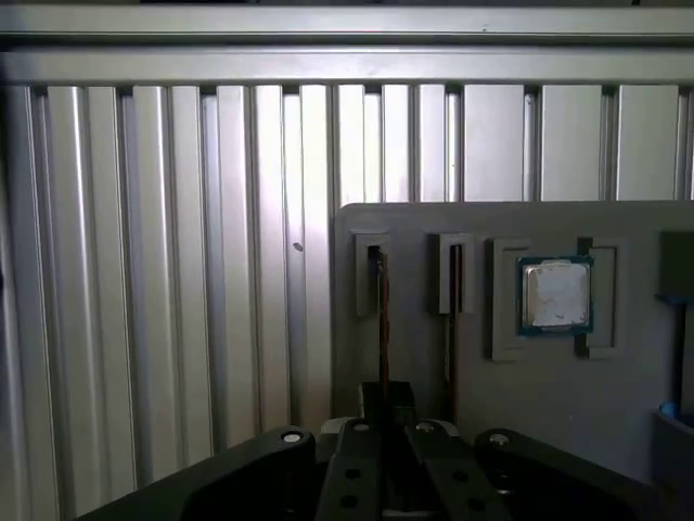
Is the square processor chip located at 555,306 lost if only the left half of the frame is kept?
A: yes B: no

A

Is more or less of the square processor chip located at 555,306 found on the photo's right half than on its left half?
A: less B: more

B

